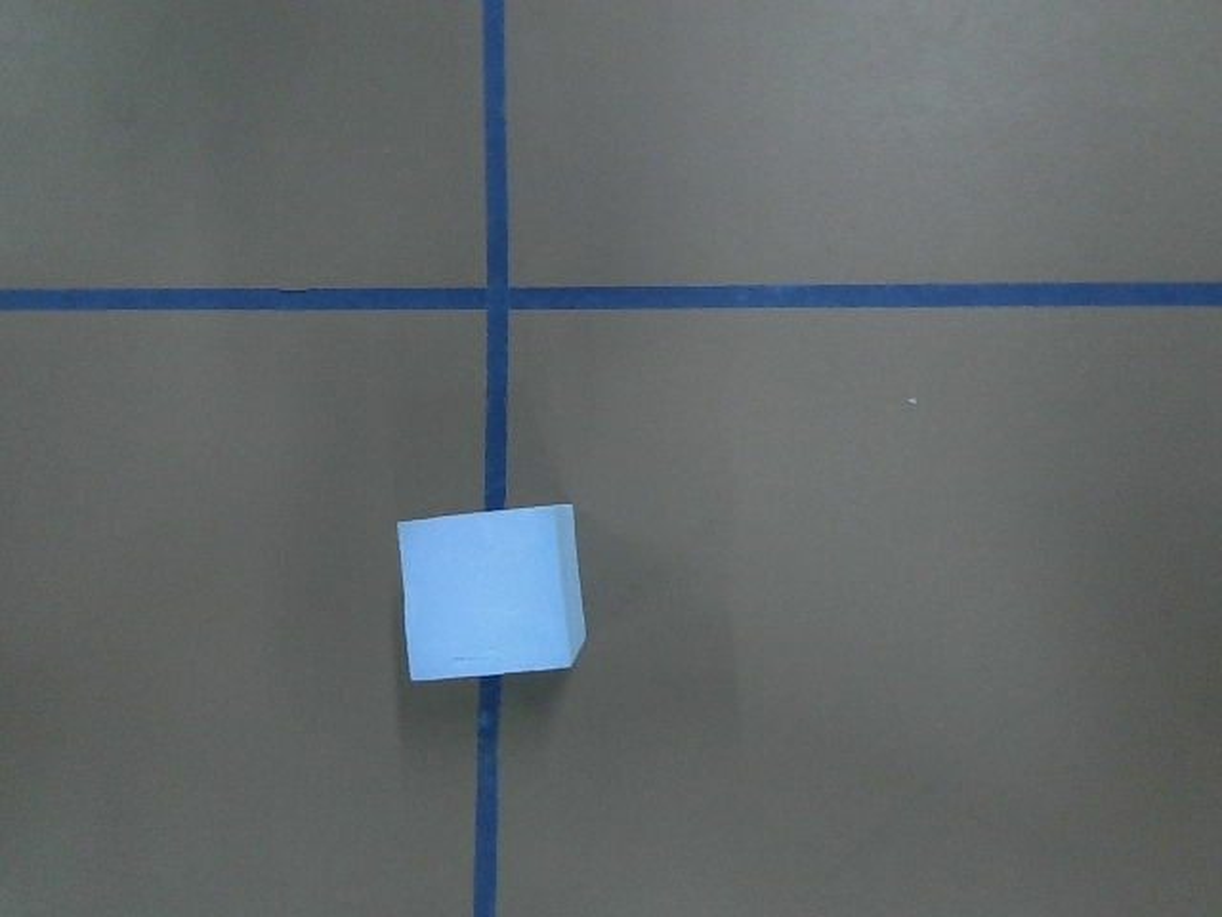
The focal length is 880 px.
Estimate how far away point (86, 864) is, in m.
0.41
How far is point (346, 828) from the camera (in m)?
0.40
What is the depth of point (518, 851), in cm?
39.1
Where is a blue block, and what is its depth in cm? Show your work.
Pixel: (489, 577)
Opposite edges: (484, 512), (499, 673)
Apparent size = sqrt((499 - 484)^2 + (673 - 512)^2) = 162 px
Actual size: about 6.1 cm
Distance from the camera = focal length * actual size / apparent size = 880 * 6.1 / 162 = 33.1 cm
